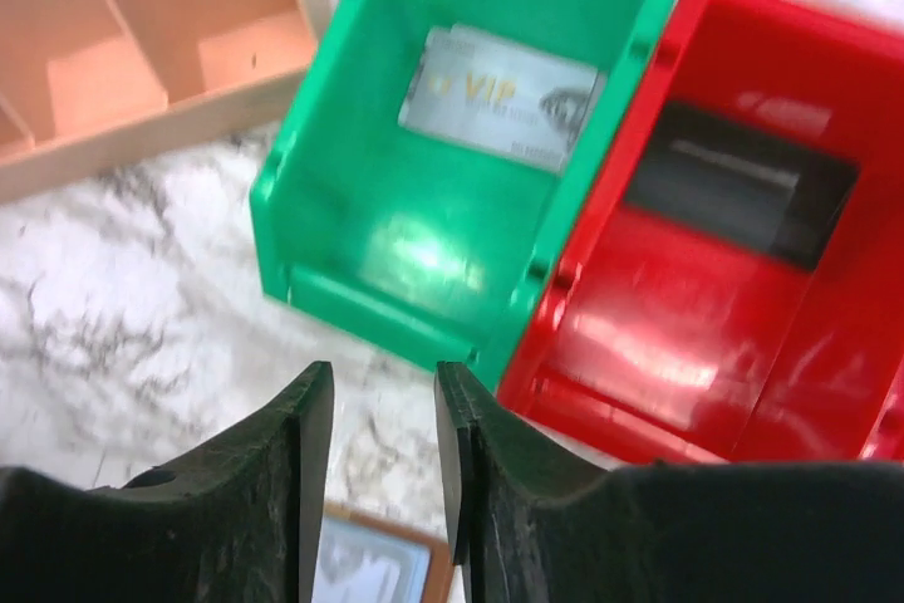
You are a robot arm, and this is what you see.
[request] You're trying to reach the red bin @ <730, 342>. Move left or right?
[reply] right
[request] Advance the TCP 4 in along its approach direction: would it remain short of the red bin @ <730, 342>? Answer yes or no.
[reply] No
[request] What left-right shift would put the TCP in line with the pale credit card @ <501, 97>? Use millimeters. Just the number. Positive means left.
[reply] -55
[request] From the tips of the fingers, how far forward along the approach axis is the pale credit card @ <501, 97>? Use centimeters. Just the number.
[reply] 17.6
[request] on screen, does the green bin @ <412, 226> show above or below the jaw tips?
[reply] Above
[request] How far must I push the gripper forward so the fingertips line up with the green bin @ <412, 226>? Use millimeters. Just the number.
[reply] 131
